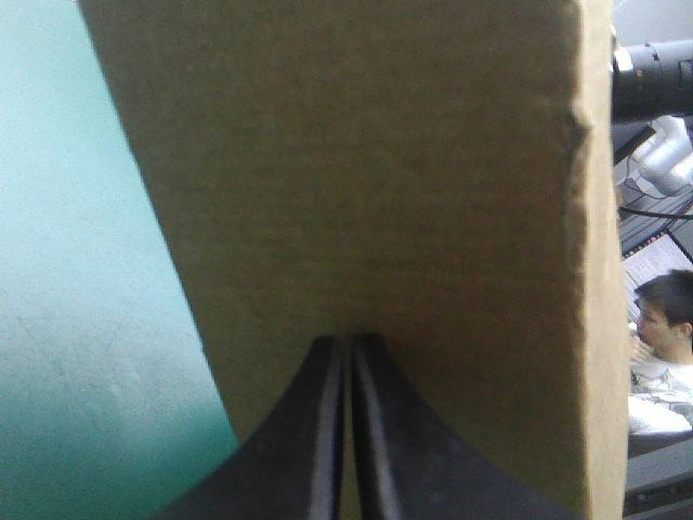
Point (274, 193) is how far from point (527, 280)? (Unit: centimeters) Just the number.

5.5

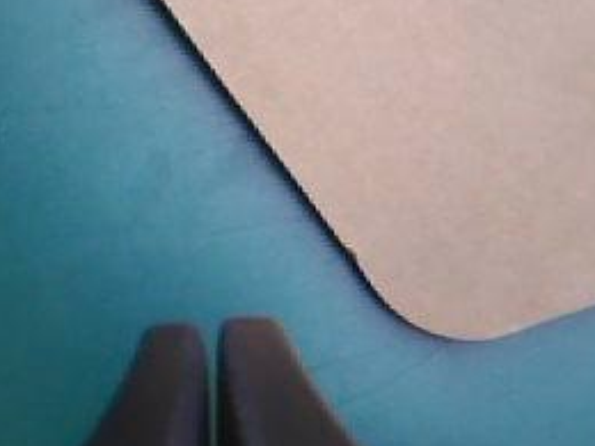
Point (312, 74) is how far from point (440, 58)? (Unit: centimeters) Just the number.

2.3

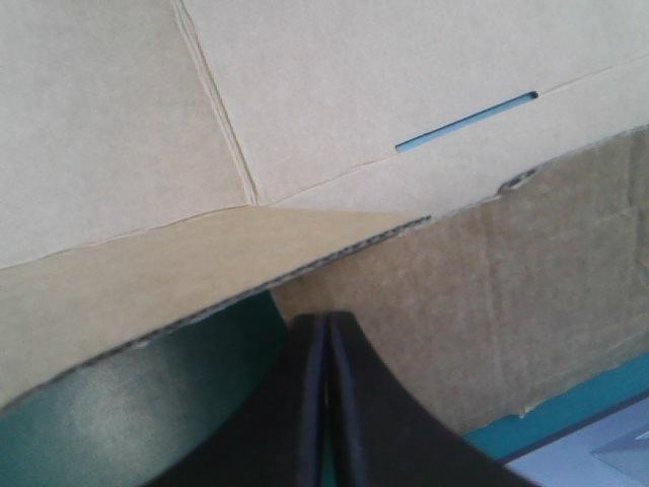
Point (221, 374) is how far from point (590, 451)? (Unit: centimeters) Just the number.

13.4

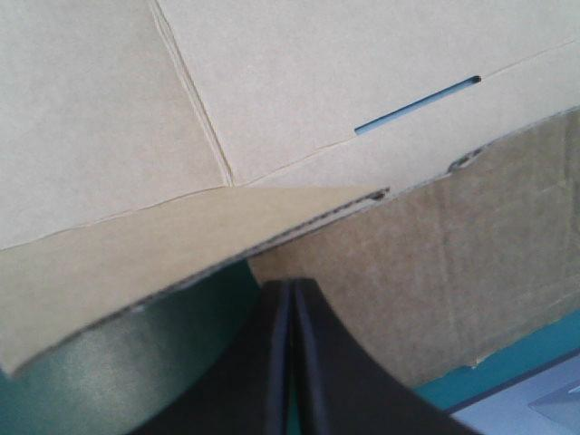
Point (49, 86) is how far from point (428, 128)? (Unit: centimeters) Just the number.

16.5

